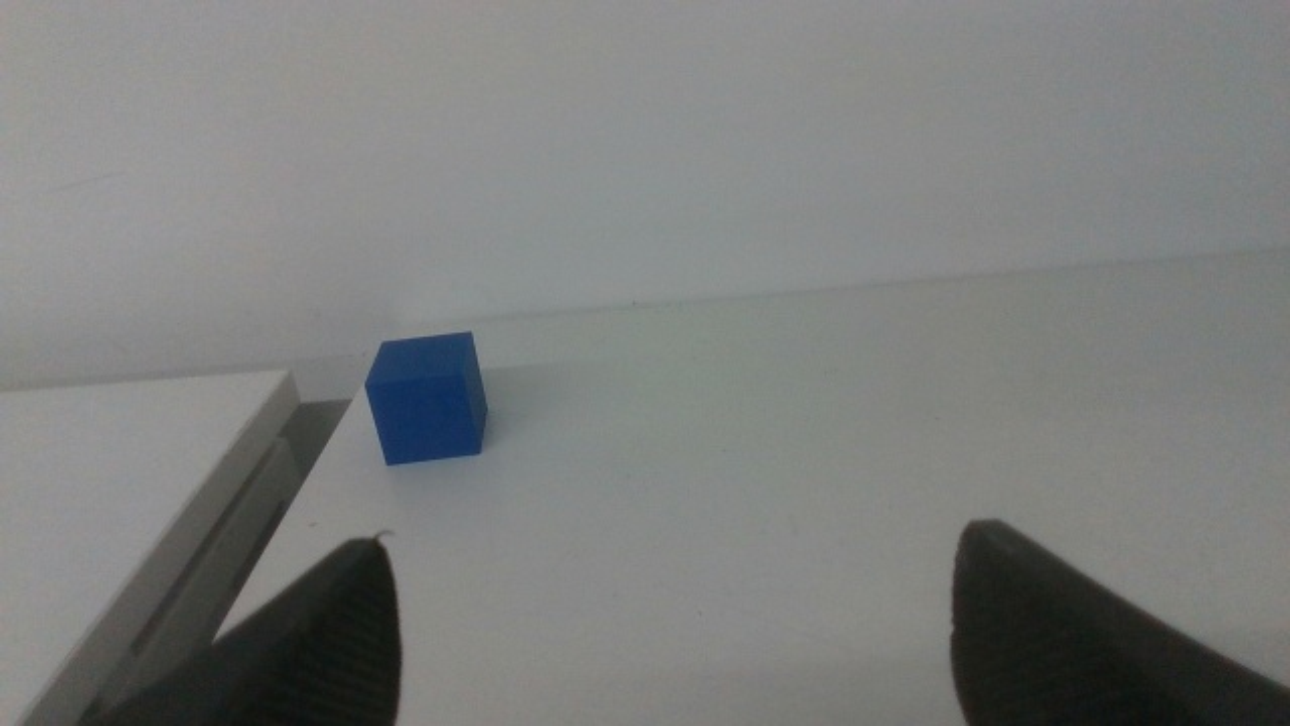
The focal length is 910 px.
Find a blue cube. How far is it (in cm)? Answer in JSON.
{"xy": [428, 396], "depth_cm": 46.7}
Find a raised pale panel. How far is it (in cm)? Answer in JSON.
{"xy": [184, 513], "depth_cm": 46.2}
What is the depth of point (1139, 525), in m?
0.39
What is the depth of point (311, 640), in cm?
9.3
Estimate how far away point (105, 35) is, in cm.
55.7
